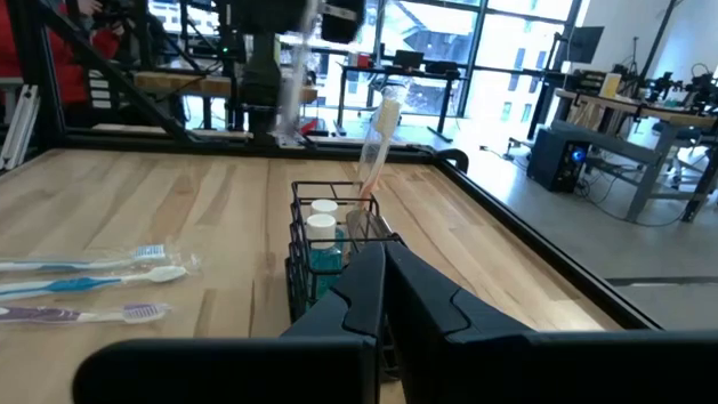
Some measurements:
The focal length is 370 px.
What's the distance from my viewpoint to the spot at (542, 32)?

About 4.49 m

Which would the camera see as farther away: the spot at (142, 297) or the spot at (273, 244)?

The spot at (273, 244)

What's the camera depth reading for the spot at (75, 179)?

About 0.53 m

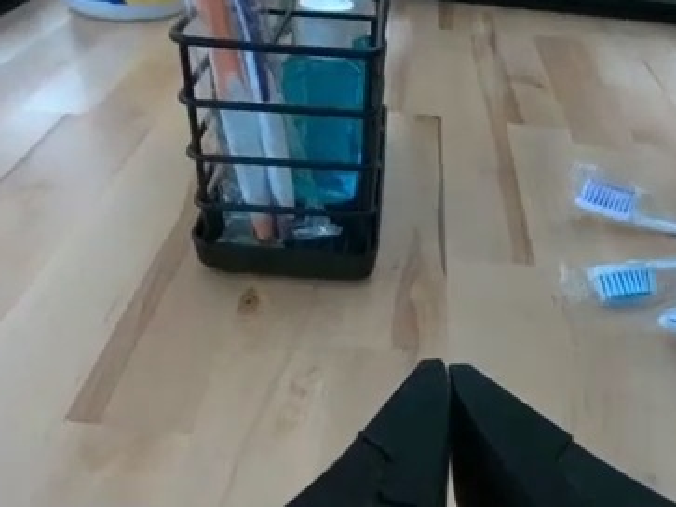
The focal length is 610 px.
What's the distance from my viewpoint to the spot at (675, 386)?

About 0.22 m

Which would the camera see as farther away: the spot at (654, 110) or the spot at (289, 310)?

The spot at (654, 110)

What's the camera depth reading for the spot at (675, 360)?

About 0.24 m

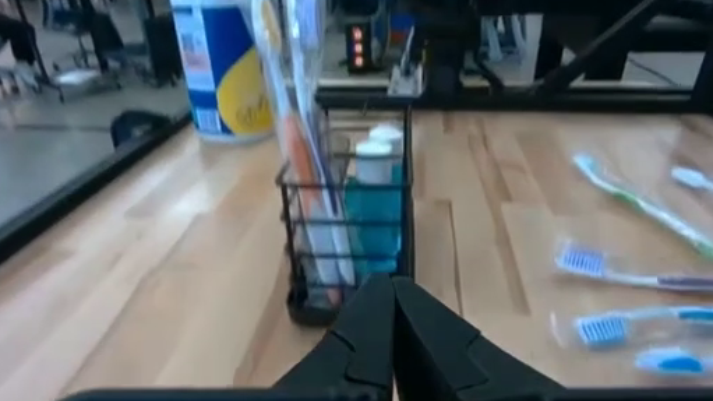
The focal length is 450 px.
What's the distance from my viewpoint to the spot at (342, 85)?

About 0.75 m

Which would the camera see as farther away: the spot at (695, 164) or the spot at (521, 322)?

The spot at (695, 164)

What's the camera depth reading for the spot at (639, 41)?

About 0.99 m

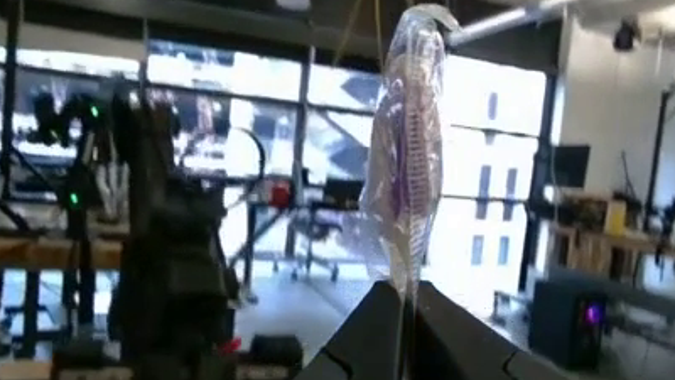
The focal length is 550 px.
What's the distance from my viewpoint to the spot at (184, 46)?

About 4.29 m

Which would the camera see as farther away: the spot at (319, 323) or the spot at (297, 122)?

The spot at (297, 122)

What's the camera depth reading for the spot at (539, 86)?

About 4.99 m

